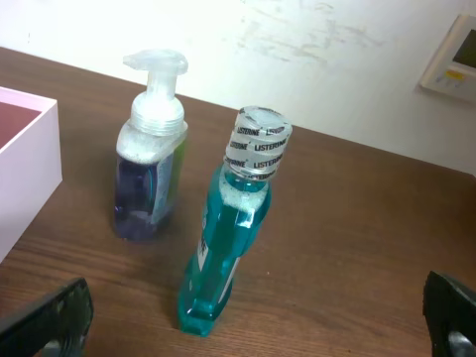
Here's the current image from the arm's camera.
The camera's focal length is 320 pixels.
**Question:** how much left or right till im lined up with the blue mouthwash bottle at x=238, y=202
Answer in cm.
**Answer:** Maybe 0.4 cm left.

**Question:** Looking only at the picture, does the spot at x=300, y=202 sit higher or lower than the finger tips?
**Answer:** The spot at x=300, y=202 is higher in the picture.

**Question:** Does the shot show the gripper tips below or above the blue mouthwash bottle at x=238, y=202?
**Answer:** The gripper tips appear below the blue mouthwash bottle at x=238, y=202 in the shot.

